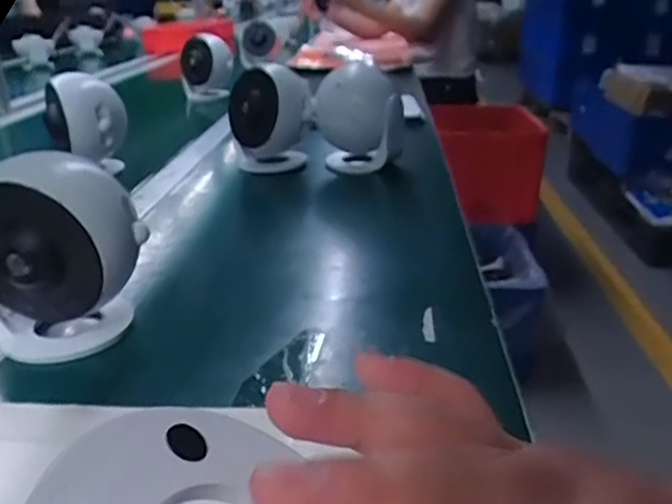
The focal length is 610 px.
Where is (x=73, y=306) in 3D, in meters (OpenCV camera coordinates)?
(-0.176, 0.037, 0.411)

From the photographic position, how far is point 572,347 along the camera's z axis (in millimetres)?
1600

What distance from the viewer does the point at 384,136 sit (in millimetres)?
759

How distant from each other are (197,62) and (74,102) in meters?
0.500

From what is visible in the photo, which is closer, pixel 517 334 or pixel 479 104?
pixel 517 334

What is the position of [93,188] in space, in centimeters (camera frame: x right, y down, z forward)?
(-15.7, -4.1, 39.8)

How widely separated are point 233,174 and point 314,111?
0.132m

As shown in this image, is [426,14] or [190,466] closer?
[190,466]

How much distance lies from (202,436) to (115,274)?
279 mm

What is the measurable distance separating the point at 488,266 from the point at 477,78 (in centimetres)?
84.8

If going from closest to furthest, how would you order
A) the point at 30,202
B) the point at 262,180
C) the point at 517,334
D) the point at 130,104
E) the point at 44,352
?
the point at 30,202
the point at 44,352
the point at 262,180
the point at 517,334
the point at 130,104

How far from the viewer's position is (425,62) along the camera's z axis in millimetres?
2009

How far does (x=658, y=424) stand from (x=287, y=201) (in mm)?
1469

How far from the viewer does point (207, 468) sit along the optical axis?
14.4cm

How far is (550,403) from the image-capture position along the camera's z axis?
1.688 meters

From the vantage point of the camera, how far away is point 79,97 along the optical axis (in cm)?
74.5

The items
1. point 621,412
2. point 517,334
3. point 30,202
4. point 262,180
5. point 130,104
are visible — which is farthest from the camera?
point 130,104

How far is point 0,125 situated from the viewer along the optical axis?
1.120 meters

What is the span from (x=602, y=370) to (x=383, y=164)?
1.189 meters

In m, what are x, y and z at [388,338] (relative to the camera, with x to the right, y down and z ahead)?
(0.037, 0.062, 0.437)

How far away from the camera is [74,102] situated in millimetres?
744

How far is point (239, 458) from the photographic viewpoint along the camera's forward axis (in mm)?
150

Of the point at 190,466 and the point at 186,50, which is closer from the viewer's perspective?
the point at 190,466
